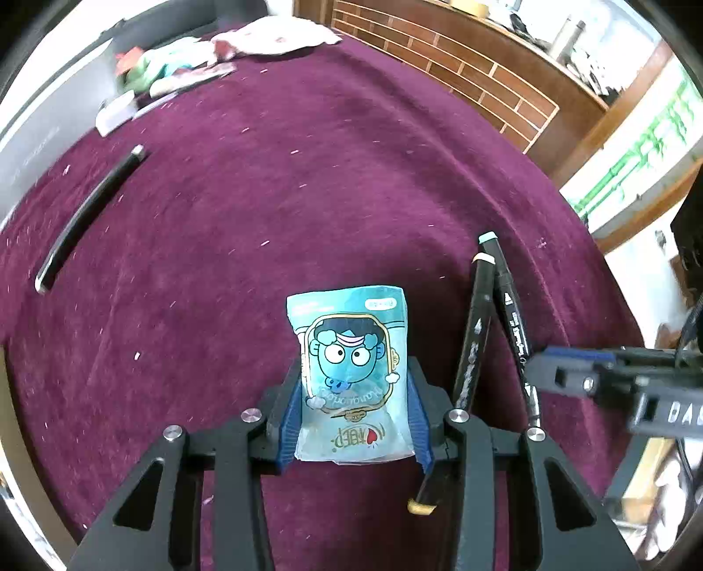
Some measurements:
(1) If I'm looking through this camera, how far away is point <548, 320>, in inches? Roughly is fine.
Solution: Somewhere near 6 in.
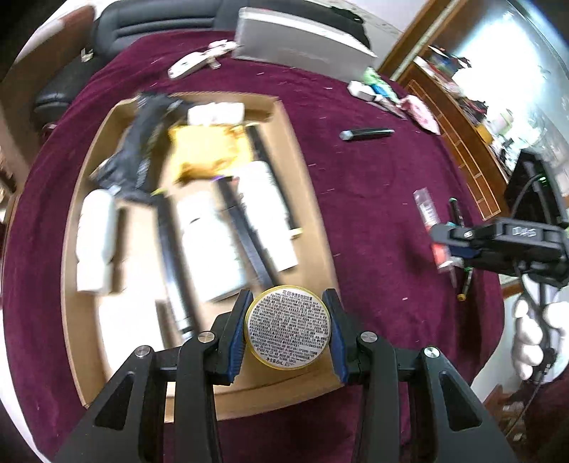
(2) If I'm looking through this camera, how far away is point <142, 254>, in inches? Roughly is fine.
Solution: Somewhere near 6 in.
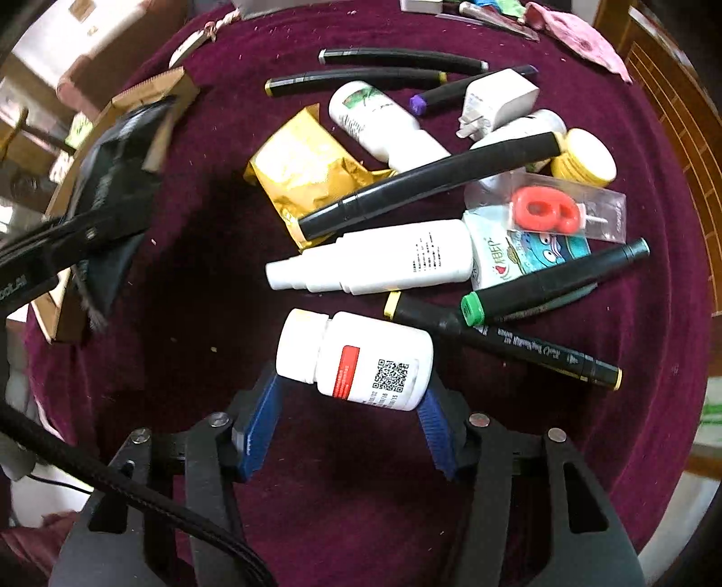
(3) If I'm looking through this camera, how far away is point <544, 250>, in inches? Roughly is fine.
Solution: Somewhere near 5 in.
